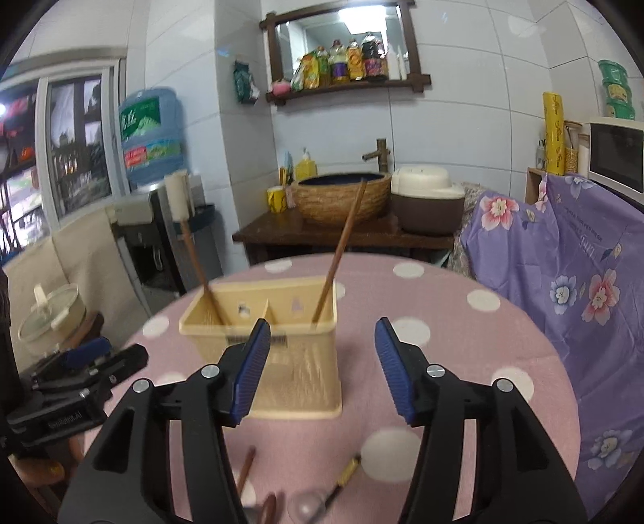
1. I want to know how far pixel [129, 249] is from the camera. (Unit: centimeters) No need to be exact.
85 cm
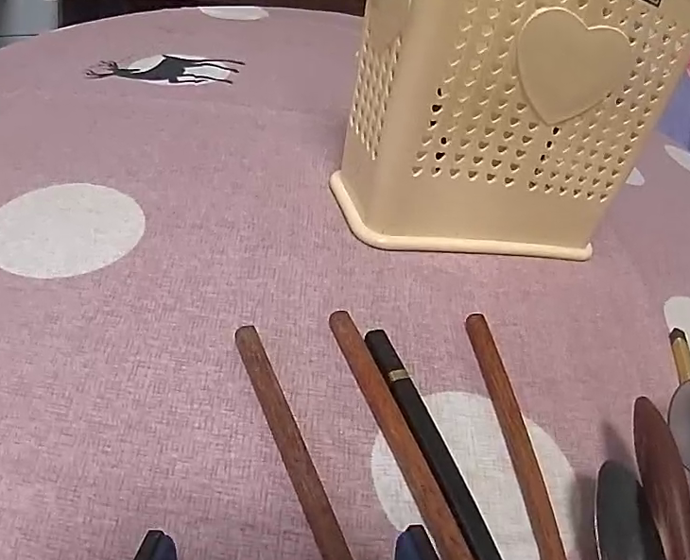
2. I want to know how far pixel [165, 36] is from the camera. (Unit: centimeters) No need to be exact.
44 cm
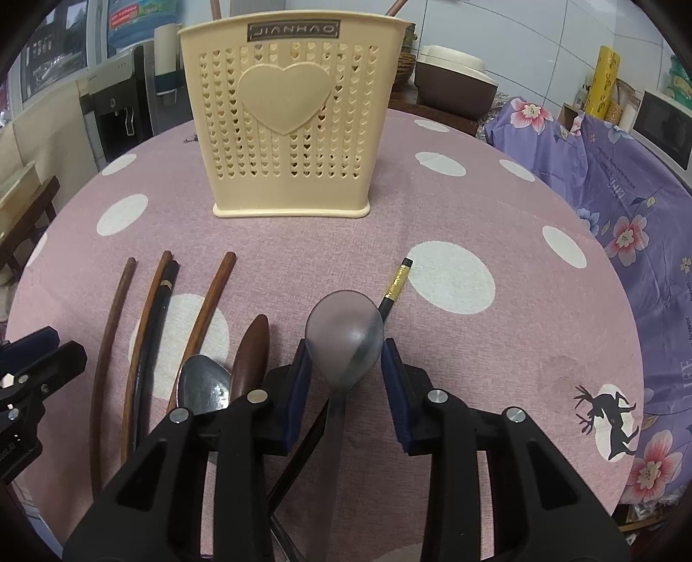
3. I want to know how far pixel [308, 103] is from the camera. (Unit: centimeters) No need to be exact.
14 cm
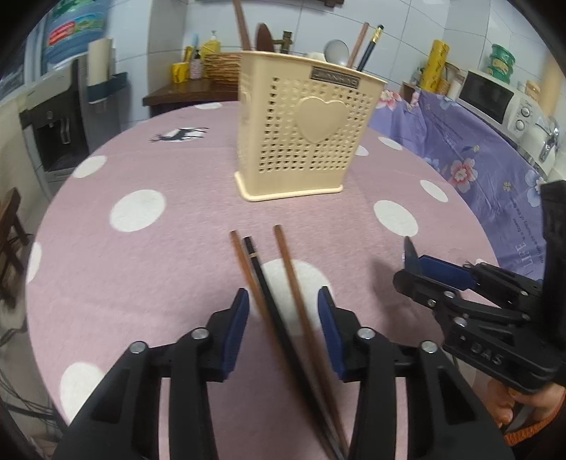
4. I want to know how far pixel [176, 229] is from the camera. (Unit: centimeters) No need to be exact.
19 cm
